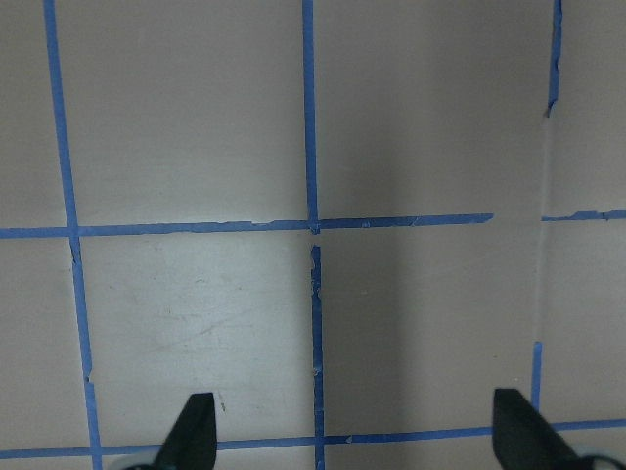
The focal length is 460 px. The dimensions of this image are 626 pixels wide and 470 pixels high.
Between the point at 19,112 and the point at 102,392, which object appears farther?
the point at 102,392

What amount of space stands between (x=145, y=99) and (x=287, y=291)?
23.1cm

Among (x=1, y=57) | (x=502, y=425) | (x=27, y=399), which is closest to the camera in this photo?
(x=502, y=425)

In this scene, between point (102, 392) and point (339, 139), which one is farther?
point (102, 392)

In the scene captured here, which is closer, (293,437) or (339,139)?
(339,139)

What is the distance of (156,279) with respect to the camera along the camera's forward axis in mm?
463

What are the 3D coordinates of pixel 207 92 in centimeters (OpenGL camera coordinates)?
(-10.7, 13.4, -43.4)

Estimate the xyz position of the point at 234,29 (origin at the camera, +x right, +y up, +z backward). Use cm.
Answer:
(-8.0, 18.9, -42.4)

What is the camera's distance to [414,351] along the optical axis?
0.492m

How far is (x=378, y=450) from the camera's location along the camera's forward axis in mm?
510

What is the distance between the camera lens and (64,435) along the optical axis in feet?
1.598

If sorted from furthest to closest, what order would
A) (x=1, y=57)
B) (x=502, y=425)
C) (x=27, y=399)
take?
(x=27, y=399), (x=1, y=57), (x=502, y=425)

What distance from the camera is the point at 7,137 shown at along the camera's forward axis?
43.1 cm

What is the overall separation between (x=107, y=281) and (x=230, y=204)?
14.8 centimetres

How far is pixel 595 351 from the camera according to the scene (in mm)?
504

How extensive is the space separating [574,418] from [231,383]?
388 millimetres

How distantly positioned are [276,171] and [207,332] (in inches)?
7.13

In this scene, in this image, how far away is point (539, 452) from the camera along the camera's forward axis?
0.105 meters

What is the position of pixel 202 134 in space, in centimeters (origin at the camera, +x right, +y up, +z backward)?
(-11.4, 9.6, -44.1)

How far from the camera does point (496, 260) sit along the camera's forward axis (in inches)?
18.87

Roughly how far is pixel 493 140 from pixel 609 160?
0.125 metres

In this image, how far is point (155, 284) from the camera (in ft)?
1.523

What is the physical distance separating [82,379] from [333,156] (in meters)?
0.348
